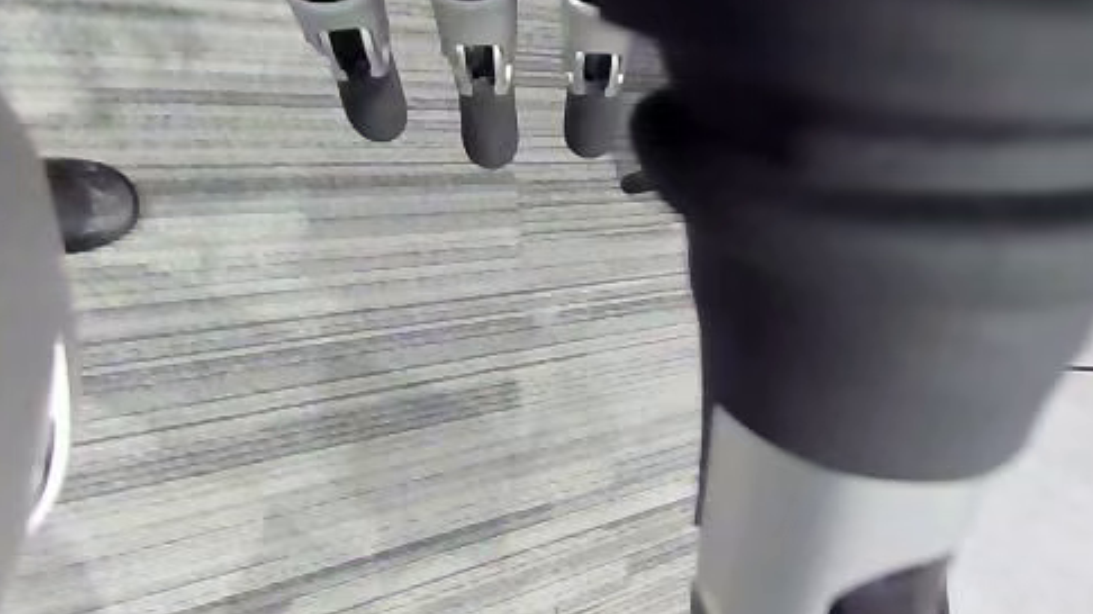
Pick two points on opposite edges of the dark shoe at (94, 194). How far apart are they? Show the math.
Physical size ≈ 6.1 cm
Edge pixels: (86, 160), (106, 243)
Size in pixels = √((106 - 86)² + (243 - 160)²) = 85 px
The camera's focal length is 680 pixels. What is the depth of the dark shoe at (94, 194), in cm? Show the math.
Depth = focal length · physical size / size in pixels = 680 · 6.1 / 85 = 48.8 cm
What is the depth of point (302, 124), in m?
0.576
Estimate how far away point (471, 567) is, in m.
0.658
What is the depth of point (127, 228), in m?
0.503
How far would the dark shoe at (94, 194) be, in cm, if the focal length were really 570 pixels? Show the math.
Depth = focal length · physical size / size in pixels = 570 · 6.1 / 85 = 40.9 cm
